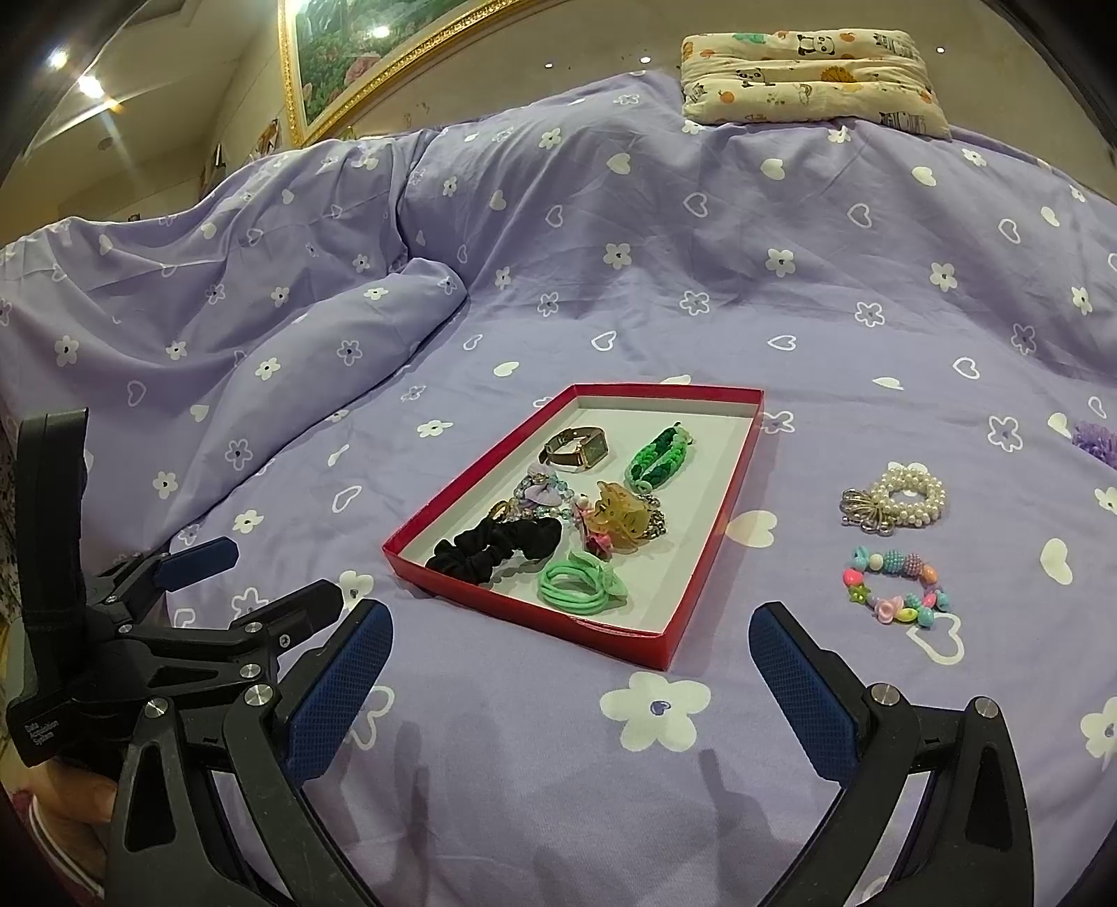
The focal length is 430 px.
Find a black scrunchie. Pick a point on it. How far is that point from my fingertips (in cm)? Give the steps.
Where the fingertips would meet: pixel (571, 596), depth ≈ 12.9 cm
Black scrunchie: pixel (486, 546), depth ≈ 28.6 cm
Forward = object depth - fingertip depth = 28.6 - 12.9 = 15.7 cm
Right of the fingertips ≈ -5.6 cm
Down from the fingertips ≈ 1.0 cm
Distance = √(forward² + right² + down²) = √(15.7² + (-5.6)² + 1.0²) = 16.7 cm
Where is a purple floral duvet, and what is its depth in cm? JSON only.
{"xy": [288, 357], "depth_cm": 55.7}
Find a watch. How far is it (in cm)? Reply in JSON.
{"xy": [591, 448], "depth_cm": 37.2}
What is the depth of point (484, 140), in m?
0.638
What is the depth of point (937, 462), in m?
0.251
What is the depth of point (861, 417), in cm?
32.6
